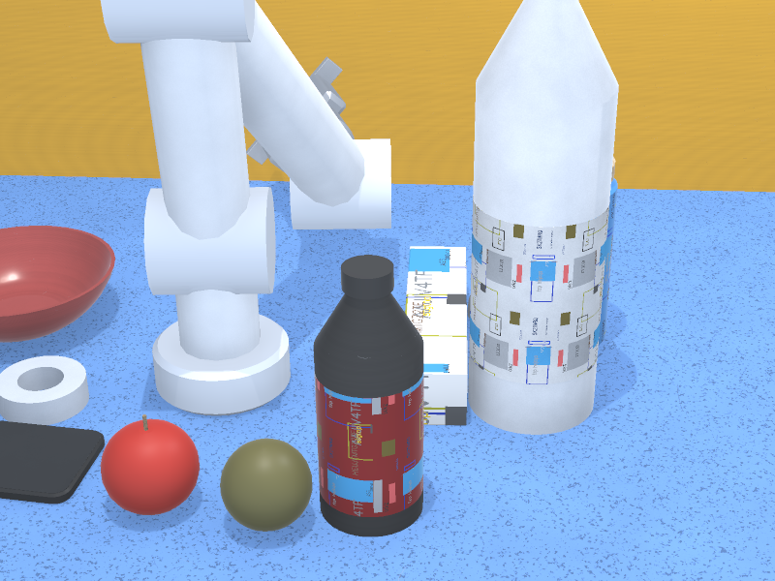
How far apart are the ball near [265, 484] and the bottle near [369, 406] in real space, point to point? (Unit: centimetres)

7.9

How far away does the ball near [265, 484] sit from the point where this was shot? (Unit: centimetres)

75.0

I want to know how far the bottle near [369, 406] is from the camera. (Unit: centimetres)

73.2

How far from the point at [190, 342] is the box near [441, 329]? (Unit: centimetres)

17.6

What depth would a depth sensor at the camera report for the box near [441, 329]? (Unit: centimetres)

91.2

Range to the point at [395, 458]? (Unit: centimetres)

75.4

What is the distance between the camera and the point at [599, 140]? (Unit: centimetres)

78.2

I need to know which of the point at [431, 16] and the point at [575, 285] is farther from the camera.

point at [431, 16]

